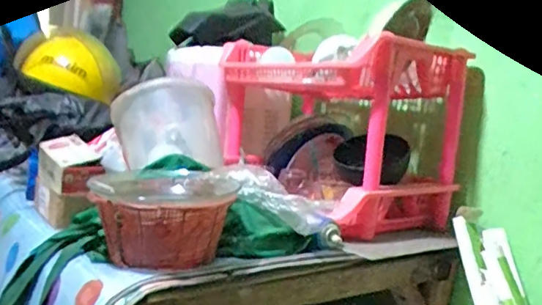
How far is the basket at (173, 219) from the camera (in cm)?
74.5
